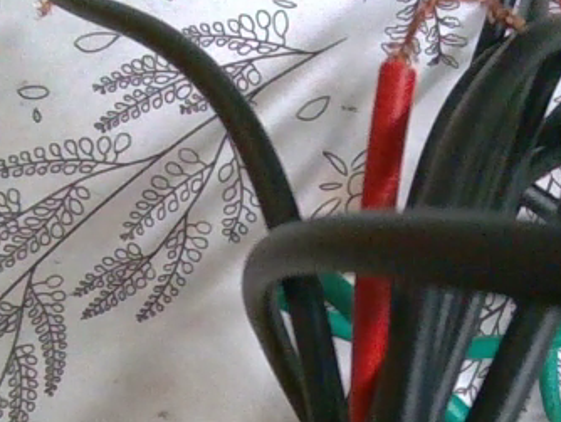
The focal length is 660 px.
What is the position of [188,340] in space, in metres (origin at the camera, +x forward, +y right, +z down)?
(0.099, -0.014, 0.020)

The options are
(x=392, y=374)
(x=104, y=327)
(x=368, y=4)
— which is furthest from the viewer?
(x=368, y=4)

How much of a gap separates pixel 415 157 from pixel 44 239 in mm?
60

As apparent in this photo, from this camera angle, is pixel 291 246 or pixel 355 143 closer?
pixel 291 246

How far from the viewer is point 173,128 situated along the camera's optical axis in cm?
10.9

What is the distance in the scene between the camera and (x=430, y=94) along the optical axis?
0.115 metres

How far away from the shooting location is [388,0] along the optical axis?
120 millimetres

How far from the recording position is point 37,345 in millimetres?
97

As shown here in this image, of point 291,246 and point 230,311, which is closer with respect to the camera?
point 291,246

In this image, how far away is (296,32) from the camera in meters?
0.117

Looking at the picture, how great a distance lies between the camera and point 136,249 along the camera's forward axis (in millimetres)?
103

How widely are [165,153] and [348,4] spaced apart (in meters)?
0.043

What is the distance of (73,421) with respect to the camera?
9.4 centimetres

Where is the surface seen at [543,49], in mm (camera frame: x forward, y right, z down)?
(56, 23, -14)

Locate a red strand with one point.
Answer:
[380, 194]

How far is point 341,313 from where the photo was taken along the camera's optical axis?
93 mm
